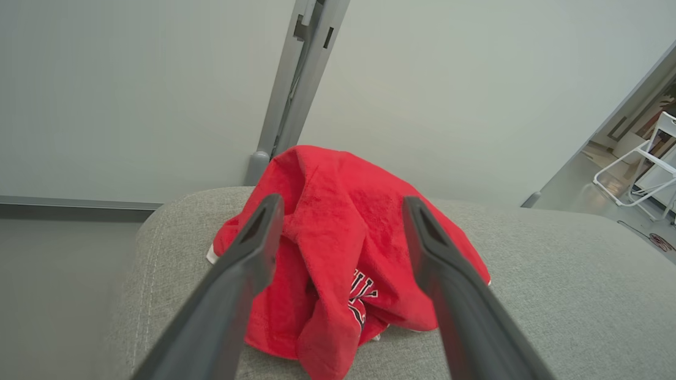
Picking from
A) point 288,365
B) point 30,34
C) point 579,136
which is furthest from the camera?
point 579,136

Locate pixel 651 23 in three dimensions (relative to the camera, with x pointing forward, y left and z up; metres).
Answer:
(0.731, -0.816, 0.431)

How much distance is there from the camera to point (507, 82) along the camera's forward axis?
2.322 ft

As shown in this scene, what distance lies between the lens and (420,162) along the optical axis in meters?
0.794

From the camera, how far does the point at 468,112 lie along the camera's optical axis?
731mm

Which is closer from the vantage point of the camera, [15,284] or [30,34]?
[30,34]

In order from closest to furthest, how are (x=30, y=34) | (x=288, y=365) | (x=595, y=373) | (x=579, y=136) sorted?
(x=288, y=365), (x=595, y=373), (x=30, y=34), (x=579, y=136)

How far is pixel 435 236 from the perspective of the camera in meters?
0.090

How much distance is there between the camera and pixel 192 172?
59.2 centimetres

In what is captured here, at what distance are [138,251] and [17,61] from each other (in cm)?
36.6

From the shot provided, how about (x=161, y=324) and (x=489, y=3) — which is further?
(x=489, y=3)

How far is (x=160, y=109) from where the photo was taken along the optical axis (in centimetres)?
49.1

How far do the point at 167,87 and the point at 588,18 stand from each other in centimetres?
89.5

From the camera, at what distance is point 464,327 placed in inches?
2.59

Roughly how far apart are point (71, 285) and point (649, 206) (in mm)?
4033

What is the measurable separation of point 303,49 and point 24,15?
1.271 ft

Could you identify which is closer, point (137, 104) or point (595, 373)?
point (595, 373)

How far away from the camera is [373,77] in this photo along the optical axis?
58.4 cm

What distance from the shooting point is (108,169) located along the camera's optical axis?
0.527m

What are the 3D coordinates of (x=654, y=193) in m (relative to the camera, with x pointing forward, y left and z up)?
(2.747, -2.967, -0.031)

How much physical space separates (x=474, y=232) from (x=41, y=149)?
69.6cm

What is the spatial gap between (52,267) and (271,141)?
452 mm

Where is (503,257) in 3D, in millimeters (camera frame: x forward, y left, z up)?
(398, -216, -89)
